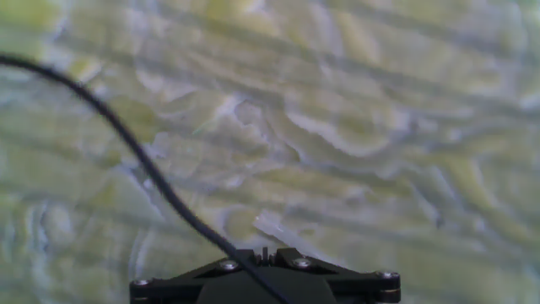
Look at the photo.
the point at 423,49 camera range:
10.9 inches
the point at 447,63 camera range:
11.0 inches
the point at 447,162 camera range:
11.4 inches
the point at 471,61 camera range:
10.9 inches
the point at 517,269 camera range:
12.0 inches
